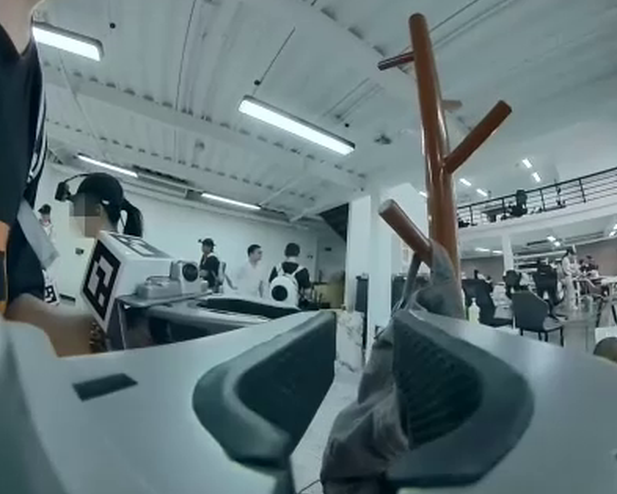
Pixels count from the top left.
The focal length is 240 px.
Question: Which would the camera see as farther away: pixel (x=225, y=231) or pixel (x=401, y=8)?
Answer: pixel (x=225, y=231)

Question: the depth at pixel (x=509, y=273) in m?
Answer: 4.30

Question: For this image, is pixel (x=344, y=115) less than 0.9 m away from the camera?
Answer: no

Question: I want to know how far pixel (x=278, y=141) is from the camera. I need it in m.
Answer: 3.03

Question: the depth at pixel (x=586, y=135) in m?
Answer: 2.09

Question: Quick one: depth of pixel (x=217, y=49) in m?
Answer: 1.57

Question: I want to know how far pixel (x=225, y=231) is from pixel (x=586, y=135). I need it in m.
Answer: 7.08

